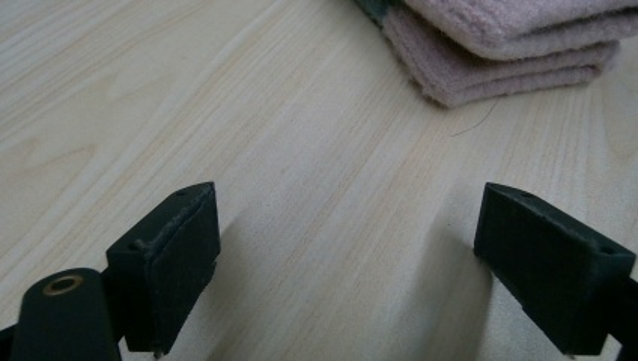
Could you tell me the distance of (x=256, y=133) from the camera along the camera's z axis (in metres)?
0.124

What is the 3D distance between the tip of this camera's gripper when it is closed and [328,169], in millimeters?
14

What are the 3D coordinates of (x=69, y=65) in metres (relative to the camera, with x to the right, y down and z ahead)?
(-0.108, -0.050, 0.140)

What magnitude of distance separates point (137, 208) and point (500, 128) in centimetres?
13.6

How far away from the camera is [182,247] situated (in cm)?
7.0

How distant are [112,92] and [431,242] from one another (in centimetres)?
13.7

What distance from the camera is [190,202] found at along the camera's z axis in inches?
3.01

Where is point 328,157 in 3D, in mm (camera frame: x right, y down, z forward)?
(3, -9, 120)

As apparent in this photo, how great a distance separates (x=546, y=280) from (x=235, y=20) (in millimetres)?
157

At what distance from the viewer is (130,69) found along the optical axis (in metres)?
0.139

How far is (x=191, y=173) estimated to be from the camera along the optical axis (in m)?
0.116

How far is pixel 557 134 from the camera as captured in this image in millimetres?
124

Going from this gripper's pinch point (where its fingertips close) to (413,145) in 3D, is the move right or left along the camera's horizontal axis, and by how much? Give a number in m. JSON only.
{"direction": "right", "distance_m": 0.025}

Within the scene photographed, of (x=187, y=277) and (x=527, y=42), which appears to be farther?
(x=527, y=42)

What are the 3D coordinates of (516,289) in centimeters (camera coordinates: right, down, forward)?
(4.7, 2.6, 7.8)

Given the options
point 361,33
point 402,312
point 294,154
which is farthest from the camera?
point 361,33

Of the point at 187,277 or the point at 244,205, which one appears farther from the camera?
the point at 244,205

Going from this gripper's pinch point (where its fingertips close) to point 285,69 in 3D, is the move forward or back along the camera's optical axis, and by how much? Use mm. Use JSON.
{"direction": "forward", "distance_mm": 26}

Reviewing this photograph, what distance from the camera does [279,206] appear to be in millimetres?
111

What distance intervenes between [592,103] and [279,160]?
0.128 metres

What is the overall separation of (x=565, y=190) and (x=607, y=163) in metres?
0.022

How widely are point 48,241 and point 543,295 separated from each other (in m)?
0.140

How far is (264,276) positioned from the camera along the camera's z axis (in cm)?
10.0

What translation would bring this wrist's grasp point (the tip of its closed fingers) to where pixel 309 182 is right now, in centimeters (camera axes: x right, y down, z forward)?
(-1.3, -0.7, 0.1)

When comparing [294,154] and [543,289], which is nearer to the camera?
[543,289]

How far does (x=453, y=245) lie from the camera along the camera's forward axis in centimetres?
10.5

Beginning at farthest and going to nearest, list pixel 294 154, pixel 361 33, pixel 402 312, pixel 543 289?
1. pixel 361 33
2. pixel 294 154
3. pixel 402 312
4. pixel 543 289
